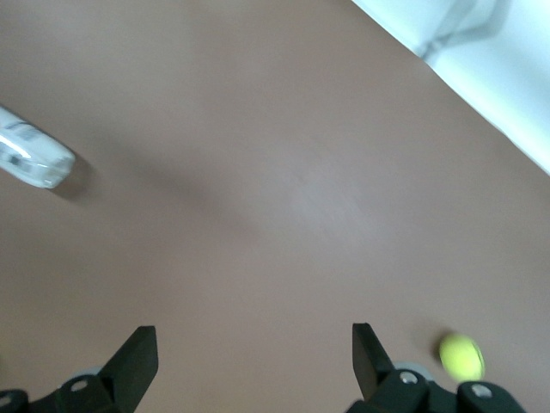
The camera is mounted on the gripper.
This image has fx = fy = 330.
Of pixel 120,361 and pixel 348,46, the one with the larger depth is pixel 348,46.
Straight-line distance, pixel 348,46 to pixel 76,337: 67 cm.
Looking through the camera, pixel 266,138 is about 55 cm away.
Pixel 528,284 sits 61 cm from the camera.
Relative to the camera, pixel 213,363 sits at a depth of 59 cm.
